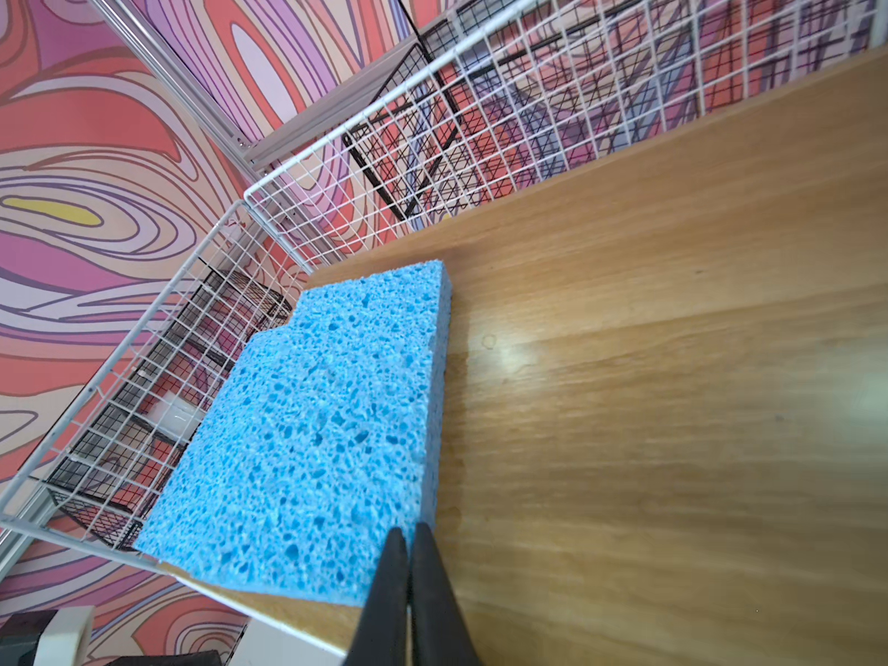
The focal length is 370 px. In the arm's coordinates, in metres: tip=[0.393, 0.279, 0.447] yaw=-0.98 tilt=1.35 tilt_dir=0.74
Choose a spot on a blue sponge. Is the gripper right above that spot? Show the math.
Blue sponge: at (308, 468)
Going straight down, the gripper lands at: (436, 567)
Gap right in the picture ≈ -0.039 m
Gap up in the picture ≈ 0.032 m
Picture right, in the arm's axes = (cos(yaw), sin(yaw)) = (cos(-0.98), sin(-0.98)) = (0.557, -0.830)
Picture up, in the arm's axes = (-sin(yaw), cos(yaw)) = (0.830, 0.557)
Move = gap right × picture right + gap up × picture up = -0.039 × (0.557, -0.830) + 0.032 × (0.830, 0.557) = (0.005, 0.050) m
Goal = tip + move = (0.393, 0.279) + (0.005, 0.050) = (0.398, 0.329) m
Distance to move = √(0.005² + 0.050²) = 0.050 m
Lined up (within 0.02 m)? 0.050 ≥ 0.02, so no
